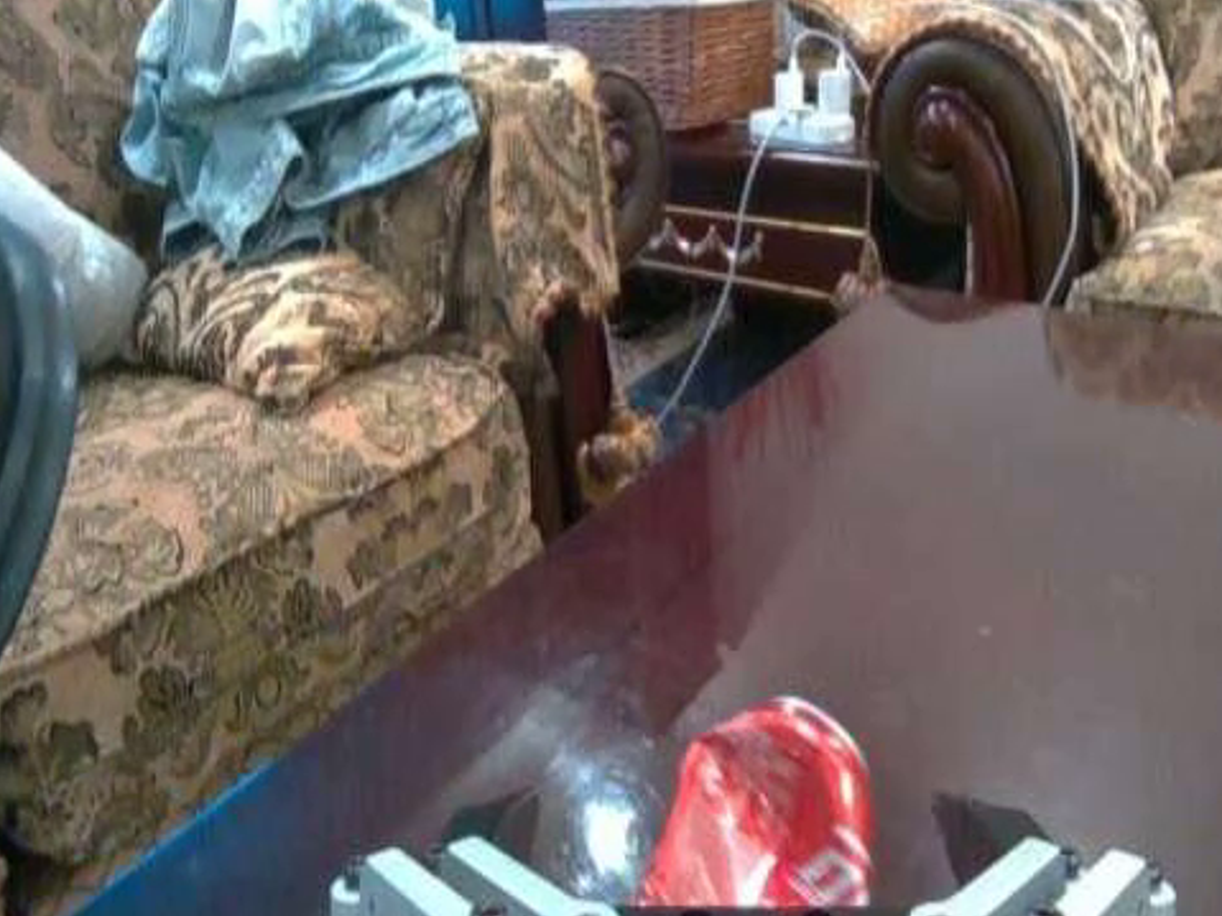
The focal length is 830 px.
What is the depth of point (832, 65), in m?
1.49
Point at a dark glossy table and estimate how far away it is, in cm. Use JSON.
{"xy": [1095, 503], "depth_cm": 52.5}
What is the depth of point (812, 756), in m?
0.29
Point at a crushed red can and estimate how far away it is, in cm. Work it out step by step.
Location: (758, 805)
Opposite edges: (672, 802), (871, 802)
Span in the image = 871 - 672 = 199 px
Real span: about 6.8 cm
Distance = focal length * real span / span in the image = 830 * 6.8 / 199 = 28.4 cm
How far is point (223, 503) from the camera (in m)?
0.75
